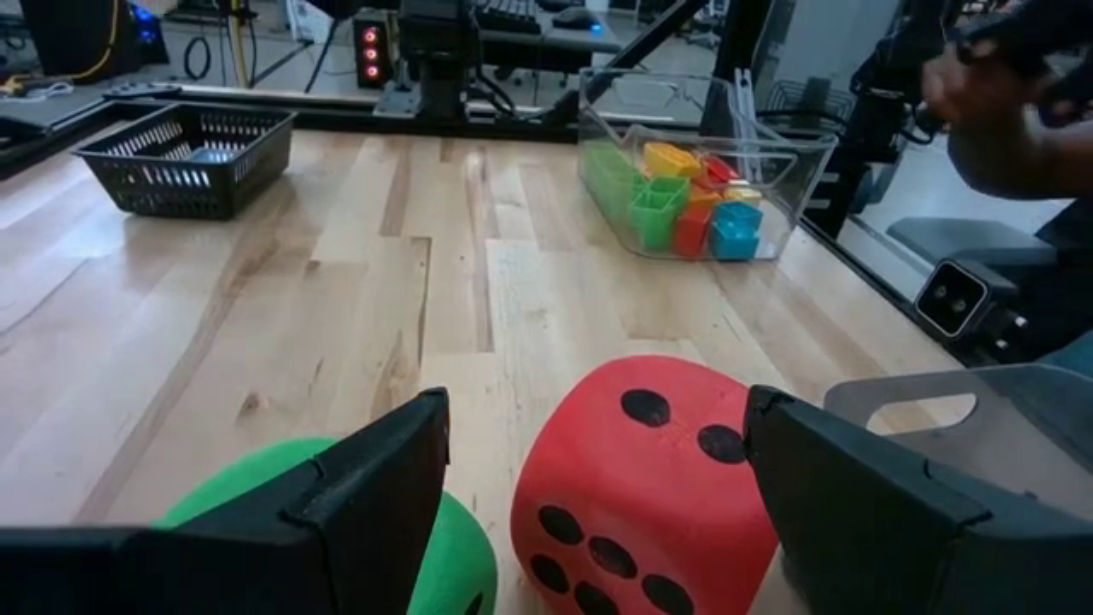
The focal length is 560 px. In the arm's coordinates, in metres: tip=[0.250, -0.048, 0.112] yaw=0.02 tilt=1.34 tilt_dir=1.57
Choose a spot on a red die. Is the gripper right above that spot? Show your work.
Red die: pixel (642, 532)
Spot straight below the gripper: below the image
Error right in the image ≈ 0.021 m
Error up in the image ≈ 0.015 m
Image right, in the arm's axes = (cos(yaw), sin(yaw)) = (cos(0.02), sin(0.02)) = (1.000, 0.020)
Image up, in the arm's axes = (-sin(yaw), cos(yaw)) = (-0.020, 1.000)
Move = error right × image right + error up × image up = 0.021 × (1.000, 0.020) + 0.015 × (-0.020, 1.000) = (0.021, 0.015) m
Goal = tip + move = (0.250, -0.048) + (0.021, 0.015) = (0.271, -0.033) m
Length of the move = √(0.021² + 0.015²) = 0.026 m
Lined up (within 0.02 m)? 0.026 ≥ 0.02, so no
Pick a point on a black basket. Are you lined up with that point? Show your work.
Black basket: pixel (183, 168)
Spot straight below the gripper: below the image
Error right in the image ≈ -0.282 m
Error up in the image ≈ 0.323 m
Image right, in the arm's axes = (cos(yaw), sin(yaw)) = (cos(0.02), sin(0.02)) = (1.000, 0.020)
Image up, in the arm's axes = (-sin(yaw), cos(yaw)) = (-0.020, 1.000)
Move = error right × image right + error up × image up = -0.282 × (1.000, 0.020) + 0.323 × (-0.020, 1.000) = (-0.288, 0.317) m
Goal = tip + move = (0.250, -0.048) + (-0.288, 0.317) = (-0.038, 0.269) m
Length of the move = √((-0.288)² + 0.317²) = 0.428 m
Lined up (within 0.02 m)? 0.428 ≥ 0.02, so no
